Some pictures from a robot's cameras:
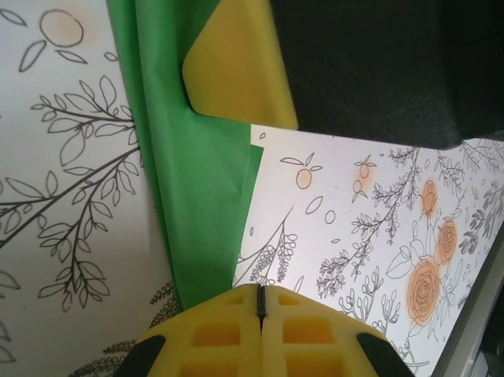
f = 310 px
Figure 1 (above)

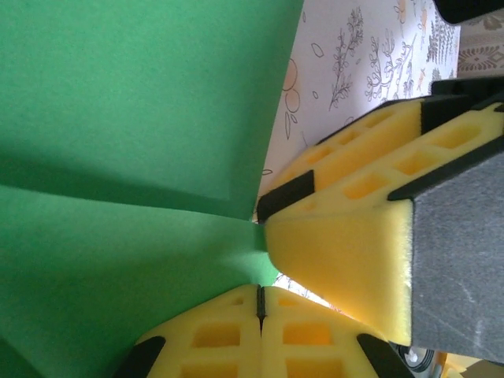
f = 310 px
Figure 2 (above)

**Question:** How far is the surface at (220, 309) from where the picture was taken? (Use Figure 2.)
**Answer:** 3 inches

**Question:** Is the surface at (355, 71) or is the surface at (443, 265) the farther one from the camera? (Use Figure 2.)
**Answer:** the surface at (355, 71)

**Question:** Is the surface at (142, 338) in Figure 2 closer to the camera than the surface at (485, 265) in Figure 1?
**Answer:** yep

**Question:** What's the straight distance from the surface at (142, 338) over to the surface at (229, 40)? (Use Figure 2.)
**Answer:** 3 inches

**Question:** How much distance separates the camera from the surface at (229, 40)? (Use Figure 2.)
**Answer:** 3 inches

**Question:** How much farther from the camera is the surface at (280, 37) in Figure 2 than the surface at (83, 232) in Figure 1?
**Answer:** 1 inch

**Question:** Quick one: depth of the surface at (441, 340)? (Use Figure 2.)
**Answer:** 3 inches

